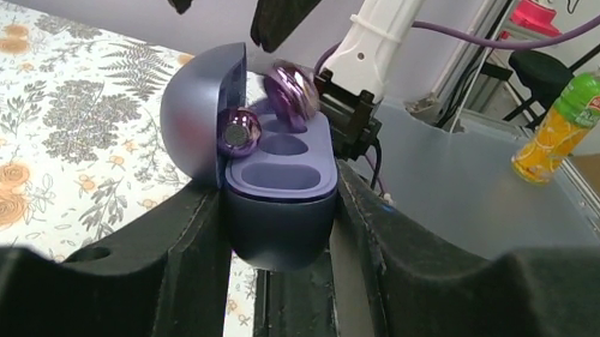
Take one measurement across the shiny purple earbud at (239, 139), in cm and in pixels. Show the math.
Physical span: about 1.2 cm
Endpoints: (239, 108), (239, 157)
Span in pixels = 157 - 108 = 49 px
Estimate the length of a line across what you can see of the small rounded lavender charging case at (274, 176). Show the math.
Physical span: about 5.6 cm
Endpoints: (193, 58), (324, 248)
Span in pixels = sqrt((324 - 193)^2 + (248 - 58)^2) = 231 px
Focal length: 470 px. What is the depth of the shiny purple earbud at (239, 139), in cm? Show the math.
Distance from the camera = focal length * physical span / span in pixels = 470 * 1.2 / 49 = 11.5 cm
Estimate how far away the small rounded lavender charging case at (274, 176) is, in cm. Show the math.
Distance from the camera = focal length * physical span / span in pixels = 470 * 5.6 / 231 = 11.4 cm
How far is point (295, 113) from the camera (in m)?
0.137
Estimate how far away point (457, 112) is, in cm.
80.7
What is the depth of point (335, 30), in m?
0.783
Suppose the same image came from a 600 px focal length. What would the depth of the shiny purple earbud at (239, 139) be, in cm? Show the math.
Distance from the camera = focal length * physical span / span in pixels = 600 * 1.2 / 49 = 14.7 cm
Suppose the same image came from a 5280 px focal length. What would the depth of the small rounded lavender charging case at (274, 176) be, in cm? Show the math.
Distance from the camera = focal length * physical span / span in pixels = 5280 * 5.6 / 231 = 128.0 cm
